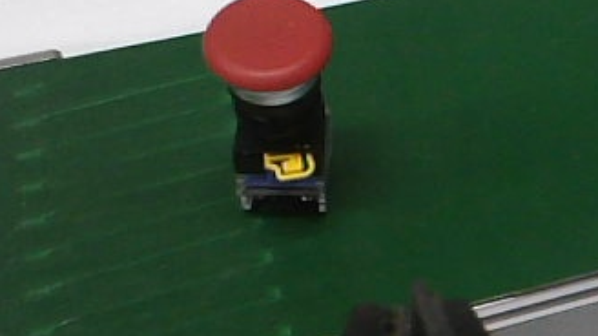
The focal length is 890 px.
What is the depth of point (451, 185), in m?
0.32
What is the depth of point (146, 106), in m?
0.34
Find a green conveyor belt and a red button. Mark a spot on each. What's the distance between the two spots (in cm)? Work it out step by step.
Green conveyor belt: pixel (553, 123), depth ≈ 34.1 cm
Red button: pixel (268, 42), depth ≈ 25.6 cm
Gap across the image ≈ 9.7 cm
Depth gap = 34.1 − 25.6 = 8.5 cm
Straight-line distance = √(gap across the image² + depth gap²) = √(9.7² + 8.5²) = 12.9 cm
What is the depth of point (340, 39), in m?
0.36
